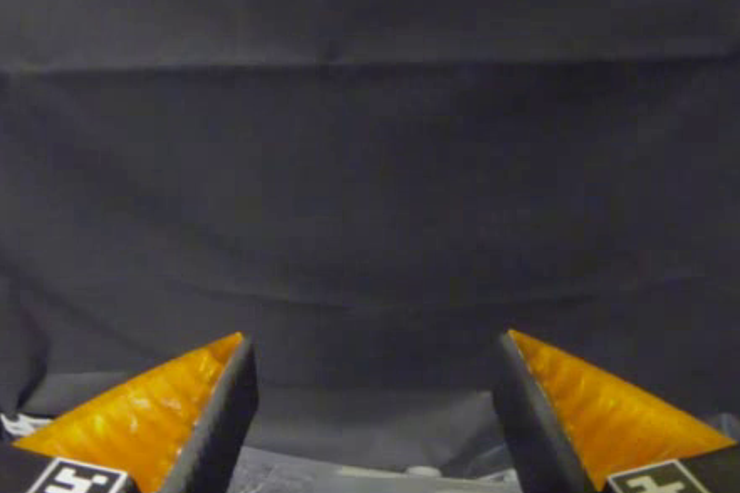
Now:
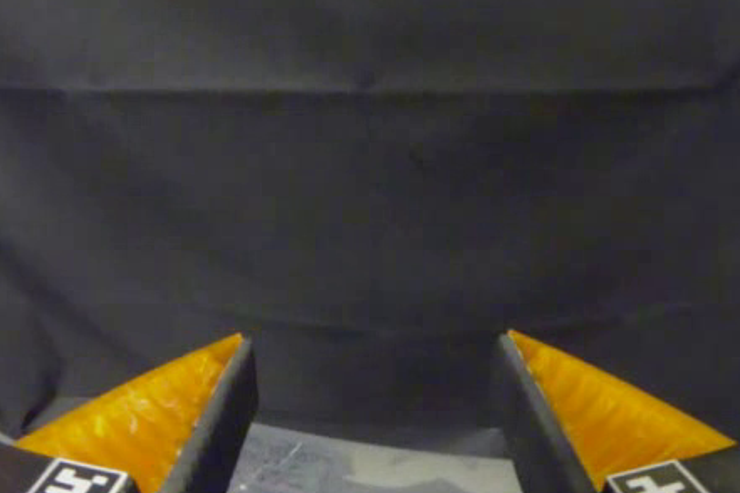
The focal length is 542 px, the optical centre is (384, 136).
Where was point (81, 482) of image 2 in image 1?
on the gripper
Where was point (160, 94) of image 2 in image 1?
[108, 75]
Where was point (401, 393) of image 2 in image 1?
[392, 365]
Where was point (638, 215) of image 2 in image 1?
[640, 191]
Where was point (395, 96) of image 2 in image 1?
[368, 69]
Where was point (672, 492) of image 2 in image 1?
on the gripper
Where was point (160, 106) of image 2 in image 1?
[110, 88]
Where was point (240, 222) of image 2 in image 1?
[209, 205]
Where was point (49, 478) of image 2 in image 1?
on the gripper
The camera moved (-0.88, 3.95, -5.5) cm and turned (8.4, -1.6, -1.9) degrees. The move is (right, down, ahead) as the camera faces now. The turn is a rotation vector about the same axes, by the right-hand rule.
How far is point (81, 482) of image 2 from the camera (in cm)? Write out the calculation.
Same point in image 1: it moves with the camera, so can't triangulate
Depth by eye ≈ 6.1 cm
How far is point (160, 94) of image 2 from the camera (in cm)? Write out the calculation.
Same point in image 1: (108, 75)
Lens distortion: too large to triangulate
Depth by eye ≈ 47.2 cm
